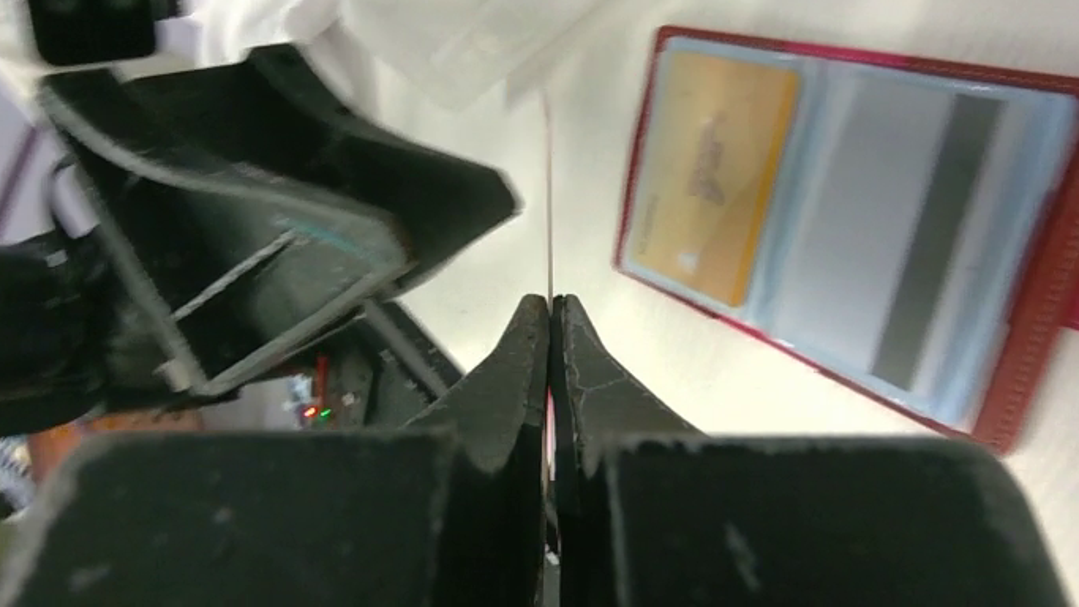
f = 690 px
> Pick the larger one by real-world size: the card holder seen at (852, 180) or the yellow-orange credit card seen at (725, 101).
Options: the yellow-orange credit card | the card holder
the card holder
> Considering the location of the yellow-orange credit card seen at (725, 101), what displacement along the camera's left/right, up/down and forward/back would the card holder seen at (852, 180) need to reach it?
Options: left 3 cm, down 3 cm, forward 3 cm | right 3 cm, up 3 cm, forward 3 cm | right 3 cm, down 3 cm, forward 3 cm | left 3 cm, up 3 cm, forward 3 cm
left 3 cm, up 3 cm, forward 3 cm
